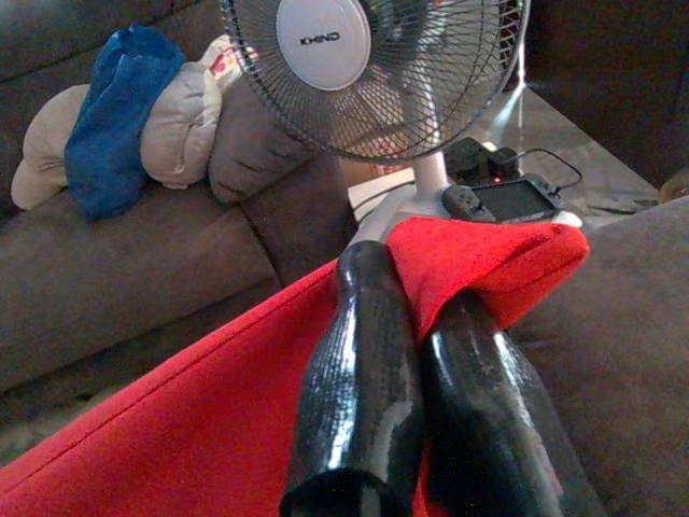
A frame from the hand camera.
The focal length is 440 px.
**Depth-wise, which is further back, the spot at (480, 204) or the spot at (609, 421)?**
The spot at (480, 204) sits farther back.

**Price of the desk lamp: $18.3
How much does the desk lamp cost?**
The desk lamp costs $18.3.

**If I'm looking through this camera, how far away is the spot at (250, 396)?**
Estimated at 94 mm.

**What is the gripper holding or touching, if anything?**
The black gripper is touching a piece of red cloth.

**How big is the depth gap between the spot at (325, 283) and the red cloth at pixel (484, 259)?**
Looks like 33 mm.

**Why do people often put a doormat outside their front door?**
People use a doormat so that visitors can wipe dirt off their shoes before coming inside.

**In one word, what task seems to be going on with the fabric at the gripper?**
Folding

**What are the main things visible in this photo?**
Fan, sofa, cushions, blue cloth, red cloth, handheld device, black gripper

